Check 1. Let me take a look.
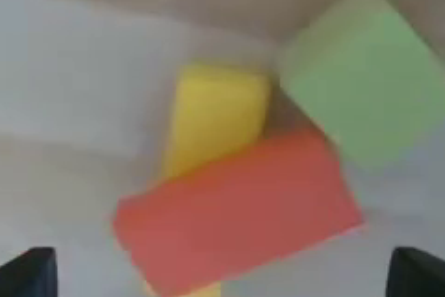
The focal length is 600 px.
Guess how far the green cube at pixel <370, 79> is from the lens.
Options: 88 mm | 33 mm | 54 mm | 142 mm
142 mm
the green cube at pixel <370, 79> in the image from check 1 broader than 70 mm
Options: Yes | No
No
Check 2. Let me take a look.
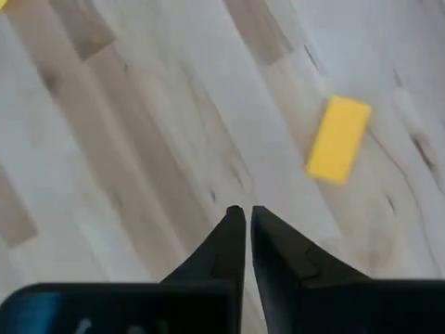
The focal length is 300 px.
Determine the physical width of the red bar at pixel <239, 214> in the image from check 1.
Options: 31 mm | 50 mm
31 mm
